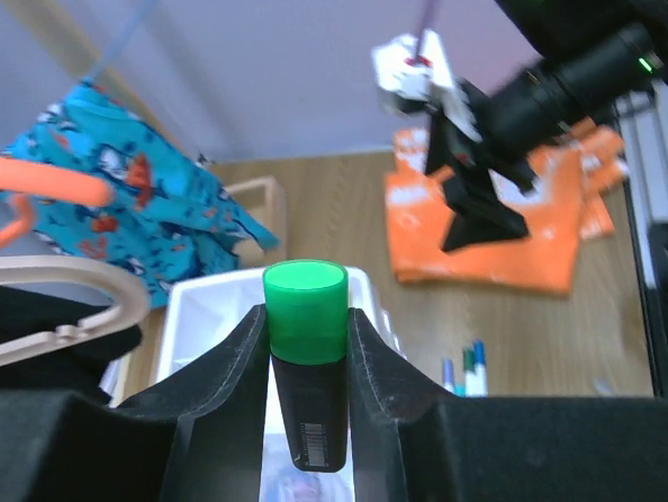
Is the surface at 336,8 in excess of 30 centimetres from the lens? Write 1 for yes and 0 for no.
1
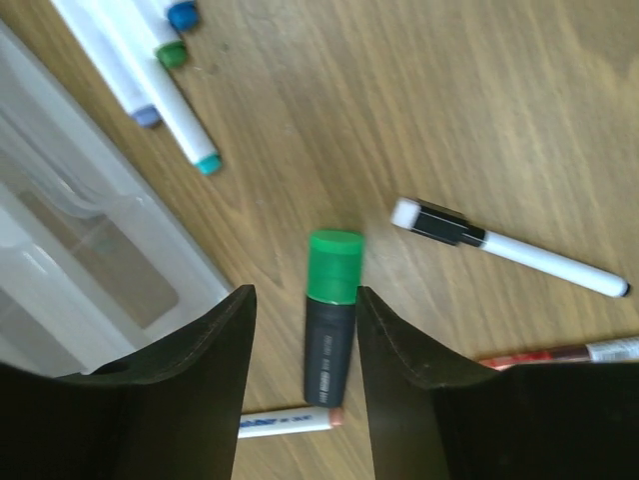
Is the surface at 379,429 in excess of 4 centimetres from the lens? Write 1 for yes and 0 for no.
1
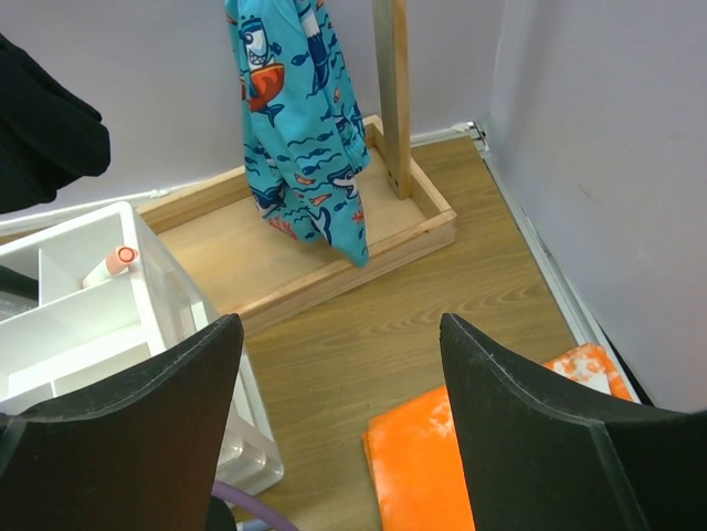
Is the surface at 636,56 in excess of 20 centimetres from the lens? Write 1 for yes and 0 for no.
1
